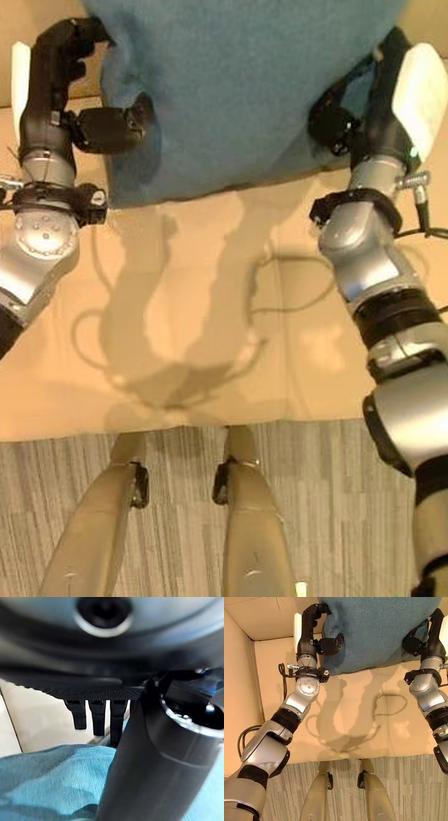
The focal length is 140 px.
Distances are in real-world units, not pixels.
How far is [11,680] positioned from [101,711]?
0.08 metres

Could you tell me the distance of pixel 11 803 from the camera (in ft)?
0.38

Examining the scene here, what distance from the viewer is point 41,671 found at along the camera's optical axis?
0.06 m

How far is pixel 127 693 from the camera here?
0.265ft

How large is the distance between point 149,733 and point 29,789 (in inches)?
4.76

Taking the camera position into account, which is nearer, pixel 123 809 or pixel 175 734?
pixel 175 734

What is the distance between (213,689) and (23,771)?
0.16 m

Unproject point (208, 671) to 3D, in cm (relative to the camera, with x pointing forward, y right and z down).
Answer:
(6.4, 4.3, -1.7)

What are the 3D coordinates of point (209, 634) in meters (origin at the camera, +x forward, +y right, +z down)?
(0.045, 0.031, -0.023)

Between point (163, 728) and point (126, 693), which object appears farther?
point (126, 693)

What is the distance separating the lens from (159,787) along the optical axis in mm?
64

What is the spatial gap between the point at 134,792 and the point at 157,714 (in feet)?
0.14

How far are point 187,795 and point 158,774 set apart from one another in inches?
0.81

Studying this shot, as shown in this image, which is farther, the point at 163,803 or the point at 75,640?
the point at 163,803

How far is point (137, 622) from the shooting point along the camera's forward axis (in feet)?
0.14

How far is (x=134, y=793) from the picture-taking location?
0.07 m

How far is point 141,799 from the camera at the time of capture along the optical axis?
0.07 m

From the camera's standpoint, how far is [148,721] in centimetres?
6.3

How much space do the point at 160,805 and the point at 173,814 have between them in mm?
11

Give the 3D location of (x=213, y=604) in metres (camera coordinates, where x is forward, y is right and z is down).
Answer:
(0.038, 0.027, -0.028)

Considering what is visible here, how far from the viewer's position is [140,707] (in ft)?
0.23
